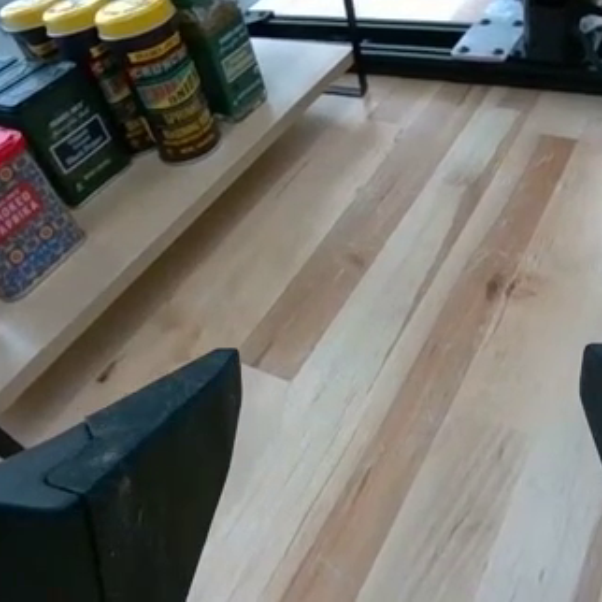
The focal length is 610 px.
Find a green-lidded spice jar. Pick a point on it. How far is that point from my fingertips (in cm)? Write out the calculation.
Where the fingertips would meet: pixel (406, 376), depth ≈ 11.0 cm
Green-lidded spice jar: pixel (135, 21), depth ≈ 37.0 cm
Forward = object depth - fingertip depth = 37.0 - 11.0 = 26.0 cm
Right of the fingertips ≈ -14.2 cm
Down from the fingertips ≈ -17.2 cm
Total distance = √(forward² + right² + down²) = √(26.0² + (-14.2)² + (-17.2)²) = 34.3 cm
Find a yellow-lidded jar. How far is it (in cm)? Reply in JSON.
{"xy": [23, 12], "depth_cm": 41.6}
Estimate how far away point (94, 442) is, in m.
0.070
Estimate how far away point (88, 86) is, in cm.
40.6
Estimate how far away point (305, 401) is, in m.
0.330
